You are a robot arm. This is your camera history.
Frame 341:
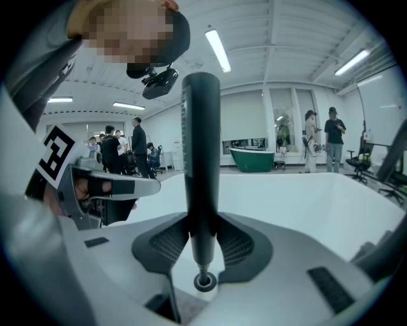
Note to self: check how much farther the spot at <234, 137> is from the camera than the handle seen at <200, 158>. 3.03 metres
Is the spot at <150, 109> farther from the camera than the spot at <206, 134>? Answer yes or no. yes
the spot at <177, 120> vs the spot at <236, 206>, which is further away the spot at <177, 120>
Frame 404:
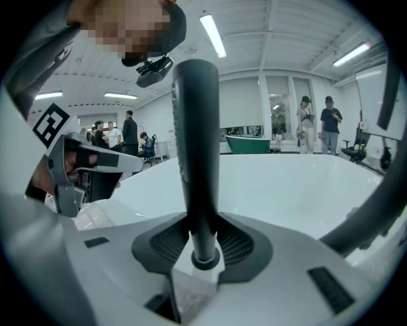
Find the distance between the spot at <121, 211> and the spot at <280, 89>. 4.02 metres
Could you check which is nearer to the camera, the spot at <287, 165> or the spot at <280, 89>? the spot at <287, 165>
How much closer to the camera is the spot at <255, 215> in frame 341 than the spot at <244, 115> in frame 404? 2.28 metres
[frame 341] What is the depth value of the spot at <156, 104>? 3.04 metres
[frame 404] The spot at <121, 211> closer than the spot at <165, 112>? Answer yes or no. yes
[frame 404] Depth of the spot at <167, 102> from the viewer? 3.21 metres
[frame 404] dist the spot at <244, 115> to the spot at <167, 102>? 2.88 metres
